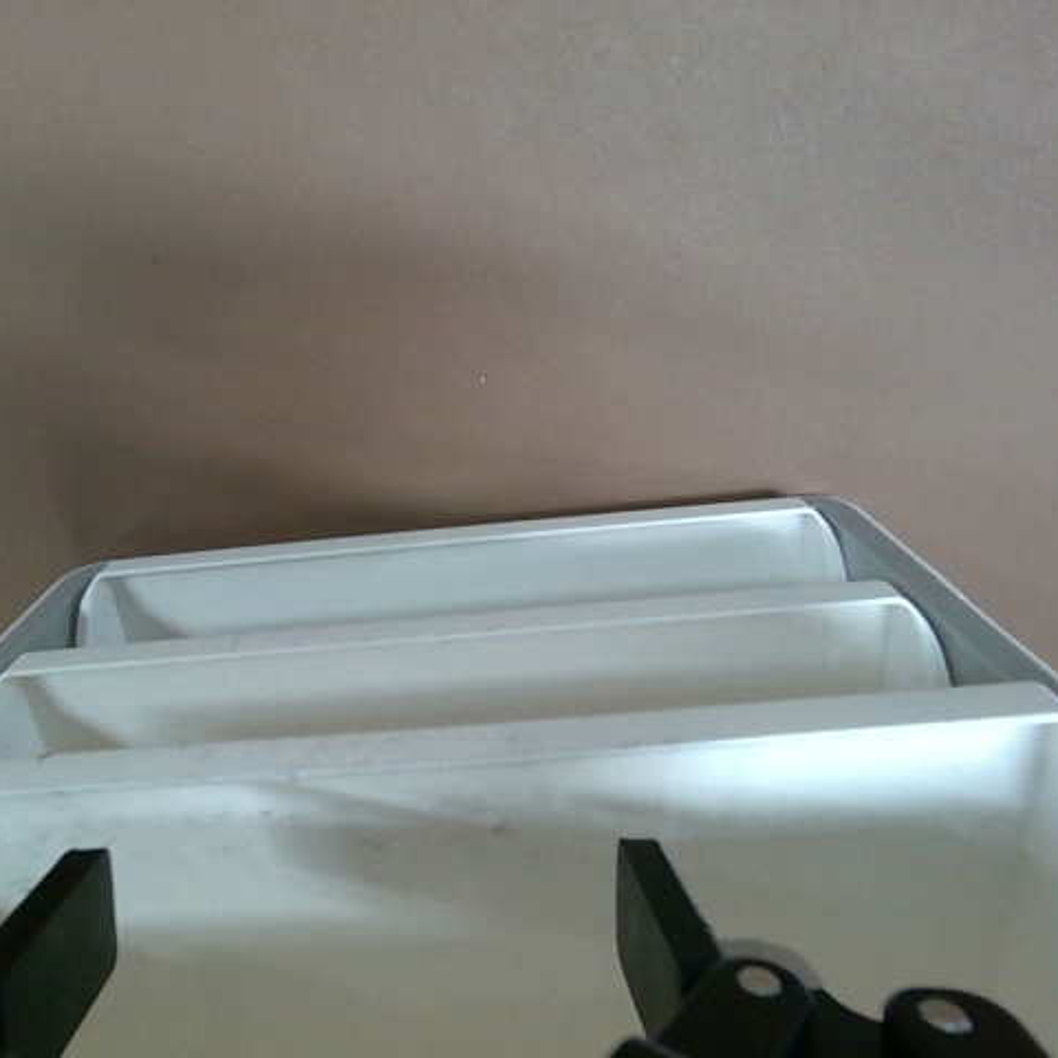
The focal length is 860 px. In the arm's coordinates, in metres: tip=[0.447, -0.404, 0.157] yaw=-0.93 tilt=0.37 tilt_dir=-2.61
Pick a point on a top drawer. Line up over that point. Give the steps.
Top drawer: pixel (439, 772)
Where the gripper would land: (373, 834)
Error right in the picture ≈ 0.014 m
Error up in the picture ≈ 0.015 m
Picture right, in the arm's axes = (cos(yaw), sin(yaw)) = (cos(-0.93), sin(-0.93)) = (0.598, -0.802)
Picture up, in the arm's axes = (-sin(yaw), cos(yaw)) = (0.802, 0.598)
Move = error right × picture right + error up × picture up = 0.014 × (0.598, -0.802) + 0.015 × (0.802, 0.598) = (0.020, -0.002) m
Goal = tip + move = (0.447, -0.404) + (0.020, -0.002) = (0.467, -0.406) m
Length of the move = √(0.020² + (-0.002)²) = 0.02010 m
Lined up before the move (within 0.02 m)? 0.02010 ≥ 0.02, so no
